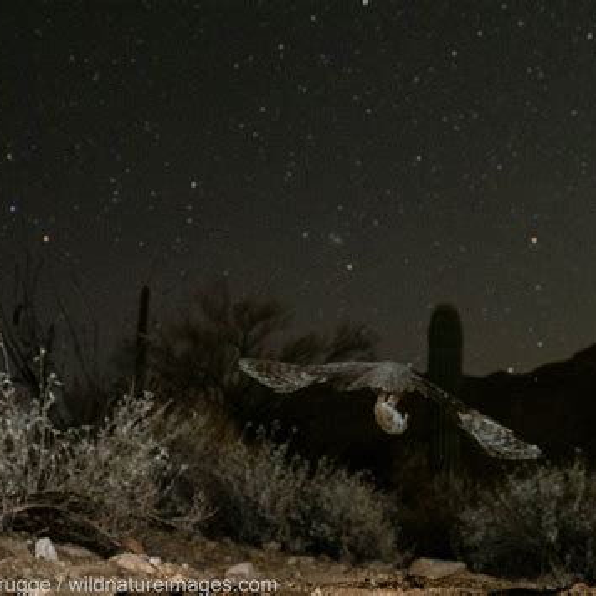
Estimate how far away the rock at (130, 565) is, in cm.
696.1
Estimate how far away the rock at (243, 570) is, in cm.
791.2
